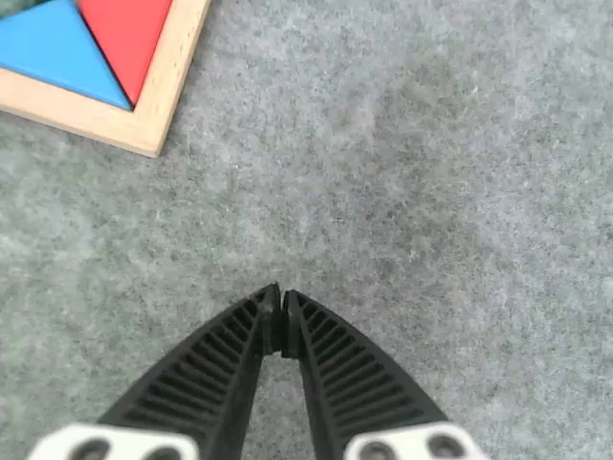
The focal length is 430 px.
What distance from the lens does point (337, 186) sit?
0.15m

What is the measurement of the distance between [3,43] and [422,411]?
13.8 centimetres

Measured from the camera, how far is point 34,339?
0.394ft

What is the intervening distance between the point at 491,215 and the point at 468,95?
0.05 metres

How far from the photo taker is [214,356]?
9.7 cm

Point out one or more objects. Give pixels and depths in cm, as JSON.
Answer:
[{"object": "grey carpet", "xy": [431, 144], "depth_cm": 16.0}]

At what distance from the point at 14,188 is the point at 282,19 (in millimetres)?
99

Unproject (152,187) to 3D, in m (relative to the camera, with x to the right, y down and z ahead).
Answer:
(-0.050, -0.013, 0.132)

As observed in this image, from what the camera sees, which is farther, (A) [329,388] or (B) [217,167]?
(B) [217,167]

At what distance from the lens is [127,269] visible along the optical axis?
12.8 cm

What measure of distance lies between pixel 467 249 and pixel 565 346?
5.6cm

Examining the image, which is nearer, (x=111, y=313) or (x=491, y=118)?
(x=111, y=313)

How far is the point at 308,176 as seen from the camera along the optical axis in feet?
0.48

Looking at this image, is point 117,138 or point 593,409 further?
point 593,409

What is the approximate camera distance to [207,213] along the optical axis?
0.14 meters

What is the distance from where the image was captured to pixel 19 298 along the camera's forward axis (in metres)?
0.12

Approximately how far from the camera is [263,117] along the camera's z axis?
0.472 feet

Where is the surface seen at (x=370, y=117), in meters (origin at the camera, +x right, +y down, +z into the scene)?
(0.019, -0.040, 0.154)
